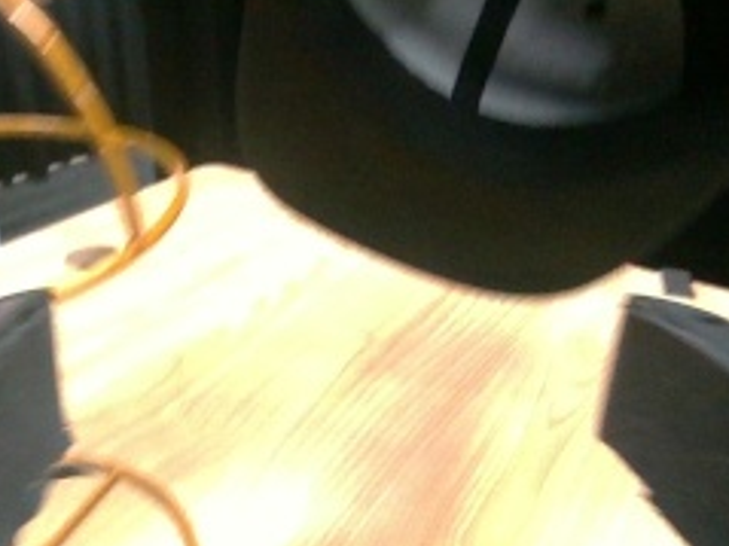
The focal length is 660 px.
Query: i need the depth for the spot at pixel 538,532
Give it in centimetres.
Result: 32.4 centimetres
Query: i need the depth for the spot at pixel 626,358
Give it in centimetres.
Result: 9.8 centimetres
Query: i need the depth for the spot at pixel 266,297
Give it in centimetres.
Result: 51.0 centimetres
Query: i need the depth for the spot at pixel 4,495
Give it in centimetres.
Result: 7.2 centimetres
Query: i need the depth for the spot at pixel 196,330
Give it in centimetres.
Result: 46.2 centimetres
